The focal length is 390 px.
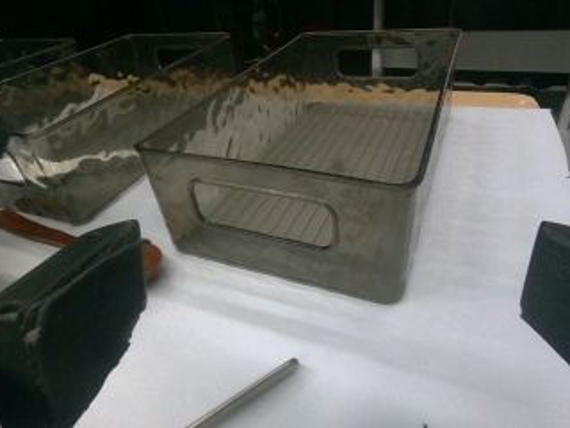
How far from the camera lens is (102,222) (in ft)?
0.971

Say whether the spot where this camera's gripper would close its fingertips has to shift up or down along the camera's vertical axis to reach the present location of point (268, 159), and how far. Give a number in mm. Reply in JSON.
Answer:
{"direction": "up", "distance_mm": 54}

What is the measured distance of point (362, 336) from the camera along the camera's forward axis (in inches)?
7.50

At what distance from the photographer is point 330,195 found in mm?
174

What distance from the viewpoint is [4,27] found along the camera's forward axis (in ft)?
4.261

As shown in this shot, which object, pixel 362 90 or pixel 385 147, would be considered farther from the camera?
pixel 362 90

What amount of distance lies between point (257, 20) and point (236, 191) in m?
1.807

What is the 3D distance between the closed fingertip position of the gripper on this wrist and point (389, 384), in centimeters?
9.6

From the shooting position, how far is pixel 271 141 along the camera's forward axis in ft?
1.188

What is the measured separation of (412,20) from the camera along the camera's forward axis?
5.823 feet

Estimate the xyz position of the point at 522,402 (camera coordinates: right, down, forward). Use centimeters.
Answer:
(9.8, 7.7, 15.6)

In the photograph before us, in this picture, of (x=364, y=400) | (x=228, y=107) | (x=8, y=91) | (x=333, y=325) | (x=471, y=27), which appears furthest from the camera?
(x=471, y=27)

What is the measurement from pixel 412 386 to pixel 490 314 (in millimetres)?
58

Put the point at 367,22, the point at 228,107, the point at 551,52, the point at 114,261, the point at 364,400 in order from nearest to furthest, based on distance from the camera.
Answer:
the point at 114,261 → the point at 364,400 → the point at 228,107 → the point at 551,52 → the point at 367,22

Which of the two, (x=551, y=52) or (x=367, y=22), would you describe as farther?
(x=367, y=22)

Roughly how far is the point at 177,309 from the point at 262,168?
98 mm

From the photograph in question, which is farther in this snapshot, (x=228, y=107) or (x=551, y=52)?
(x=551, y=52)

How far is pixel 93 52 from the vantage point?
442 mm

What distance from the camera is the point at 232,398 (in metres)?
0.162

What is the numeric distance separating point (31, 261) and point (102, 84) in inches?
10.76

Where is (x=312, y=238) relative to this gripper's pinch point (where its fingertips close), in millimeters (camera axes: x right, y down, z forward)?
(7, 9, 136)

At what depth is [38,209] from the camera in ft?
0.986

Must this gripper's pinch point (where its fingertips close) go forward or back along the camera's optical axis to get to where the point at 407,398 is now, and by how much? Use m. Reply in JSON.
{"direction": "forward", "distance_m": 0.051}

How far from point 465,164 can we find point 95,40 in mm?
1756

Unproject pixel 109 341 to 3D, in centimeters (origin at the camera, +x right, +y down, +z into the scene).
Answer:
(-3.5, 2.5, 7.7)

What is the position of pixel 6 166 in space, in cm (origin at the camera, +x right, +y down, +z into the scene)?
(-23.9, -4.1, 33.5)

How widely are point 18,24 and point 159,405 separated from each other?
1625mm
